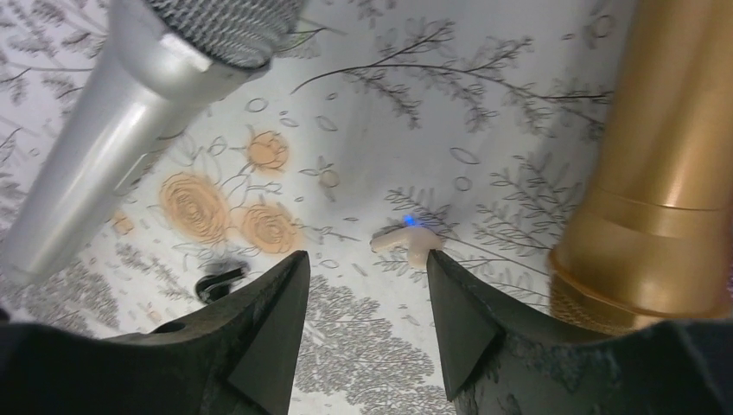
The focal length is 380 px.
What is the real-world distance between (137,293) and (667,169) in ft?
0.86

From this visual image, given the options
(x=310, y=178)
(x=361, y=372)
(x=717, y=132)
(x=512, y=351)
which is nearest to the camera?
(x=512, y=351)

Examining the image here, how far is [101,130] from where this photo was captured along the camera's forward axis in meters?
0.14

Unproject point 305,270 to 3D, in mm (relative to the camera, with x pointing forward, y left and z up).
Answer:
(139, 24, -22)

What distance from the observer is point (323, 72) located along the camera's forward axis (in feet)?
0.47

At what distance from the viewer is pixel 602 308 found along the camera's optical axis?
11.0cm

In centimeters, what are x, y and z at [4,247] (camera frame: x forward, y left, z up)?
(19.5, 19.2, -1.9)

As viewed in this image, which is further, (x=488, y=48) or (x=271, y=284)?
(x=488, y=48)

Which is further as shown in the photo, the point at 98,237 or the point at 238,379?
the point at 98,237

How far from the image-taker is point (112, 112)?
0.13 meters

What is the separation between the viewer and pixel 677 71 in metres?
0.09

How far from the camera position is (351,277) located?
0.18 metres

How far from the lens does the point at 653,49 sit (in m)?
0.09

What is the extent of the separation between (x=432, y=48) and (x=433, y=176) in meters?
0.05

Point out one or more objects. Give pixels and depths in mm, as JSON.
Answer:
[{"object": "gold microphone", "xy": [657, 216], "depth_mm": 100}, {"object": "black earbud", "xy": [218, 283], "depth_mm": 192}]

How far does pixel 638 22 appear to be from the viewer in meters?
0.10

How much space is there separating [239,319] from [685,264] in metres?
0.11

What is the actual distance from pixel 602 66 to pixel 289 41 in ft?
0.35
